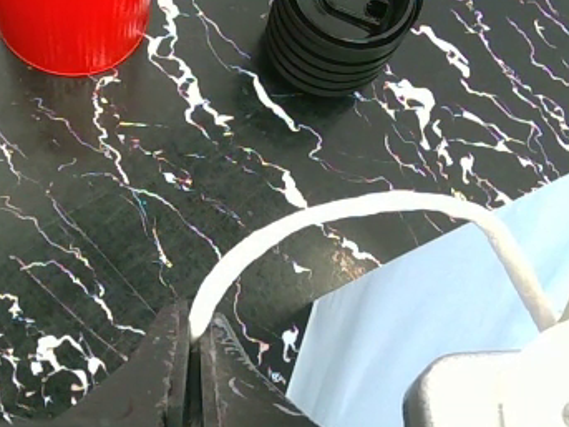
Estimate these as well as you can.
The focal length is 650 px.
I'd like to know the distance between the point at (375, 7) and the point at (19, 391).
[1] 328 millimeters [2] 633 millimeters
[1]
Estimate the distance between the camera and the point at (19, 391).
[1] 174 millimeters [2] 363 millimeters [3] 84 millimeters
[2]
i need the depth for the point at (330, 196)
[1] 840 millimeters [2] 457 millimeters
[2]
